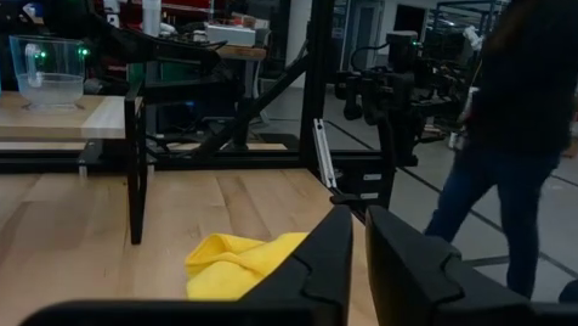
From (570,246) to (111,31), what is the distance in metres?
2.80

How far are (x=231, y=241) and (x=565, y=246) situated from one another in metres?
2.68

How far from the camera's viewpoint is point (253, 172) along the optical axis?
0.80 m

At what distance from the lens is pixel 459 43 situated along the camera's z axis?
4.96 meters

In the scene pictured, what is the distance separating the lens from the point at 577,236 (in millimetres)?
2505

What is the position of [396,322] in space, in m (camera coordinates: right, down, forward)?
(0.022, 0.033, 0.079)

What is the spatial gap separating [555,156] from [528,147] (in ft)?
0.38

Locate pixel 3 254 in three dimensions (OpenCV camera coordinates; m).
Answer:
(-0.315, 0.102, 0.468)

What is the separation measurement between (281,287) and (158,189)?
655mm

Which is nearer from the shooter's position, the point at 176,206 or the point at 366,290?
the point at 366,290

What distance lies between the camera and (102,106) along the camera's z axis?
0.54m

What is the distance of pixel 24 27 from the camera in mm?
600

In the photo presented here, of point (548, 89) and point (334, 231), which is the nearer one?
point (334, 231)

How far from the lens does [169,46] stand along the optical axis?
2.511ft

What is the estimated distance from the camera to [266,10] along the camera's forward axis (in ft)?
16.79

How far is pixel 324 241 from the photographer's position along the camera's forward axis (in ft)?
0.27

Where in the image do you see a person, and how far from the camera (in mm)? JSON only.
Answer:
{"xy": [528, 107], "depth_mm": 1248}

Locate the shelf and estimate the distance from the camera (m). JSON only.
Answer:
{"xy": [29, 119], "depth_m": 0.459}

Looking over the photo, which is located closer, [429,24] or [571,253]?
[571,253]
